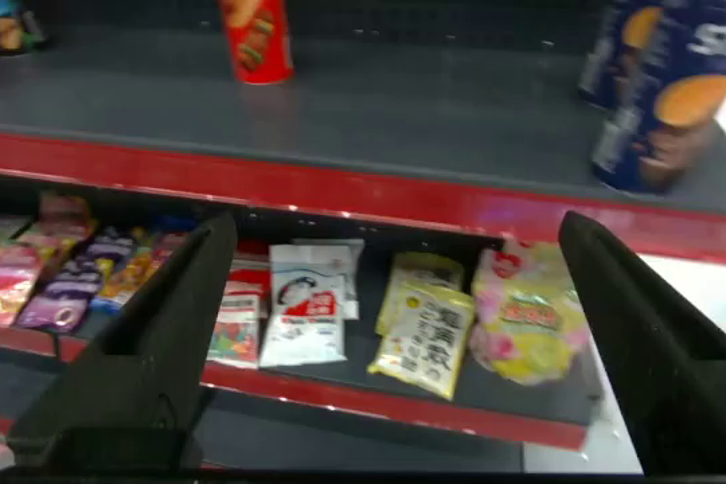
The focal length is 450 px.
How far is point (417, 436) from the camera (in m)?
1.03
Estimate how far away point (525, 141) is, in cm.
41.2
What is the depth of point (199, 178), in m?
0.41
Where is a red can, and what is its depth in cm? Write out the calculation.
Location: (256, 38)
Endpoints: (230, 43), (288, 38)
Size in the image = √((288 − 230)² + (43 − 38)²) = 58 px
Real size ≈ 6.2 cm
Depth = focal length × real size ÷ size in the image = 450 × 6.2 ÷ 58 = 48.1 cm
